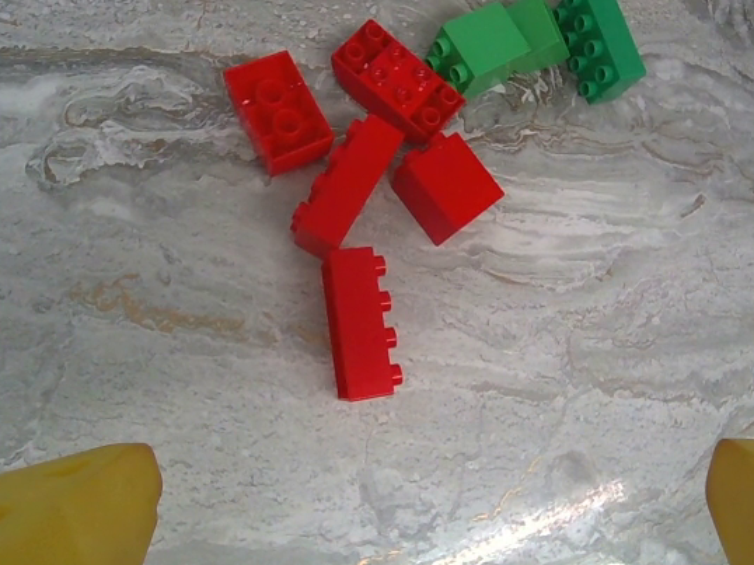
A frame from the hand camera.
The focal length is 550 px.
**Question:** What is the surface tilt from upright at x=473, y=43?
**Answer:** Approximately 89°

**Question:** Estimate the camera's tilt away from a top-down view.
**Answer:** Approximately 16°

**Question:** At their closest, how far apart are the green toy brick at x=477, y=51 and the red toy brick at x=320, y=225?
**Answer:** Approximately 4.6 centimetres

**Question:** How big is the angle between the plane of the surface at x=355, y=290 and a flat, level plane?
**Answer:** Approximately 3°

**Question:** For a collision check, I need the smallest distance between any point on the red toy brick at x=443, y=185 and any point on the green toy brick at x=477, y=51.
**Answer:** Approximately 3.3 centimetres

